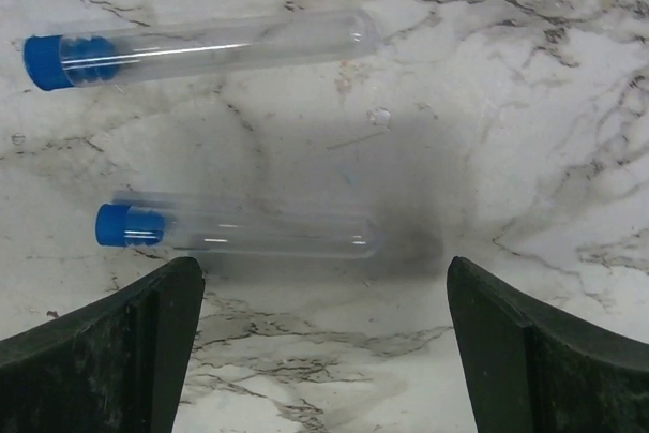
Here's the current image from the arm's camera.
The short tube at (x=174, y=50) right or left of gripper?
Answer:
left
Moving left or right — which one takes the gripper away from the blue cap at (x=126, y=227)?
Answer:
right
To reach the short tube, which vertical direction in the picture must the blue cap at (x=126, y=227) travel?
Answer:
up
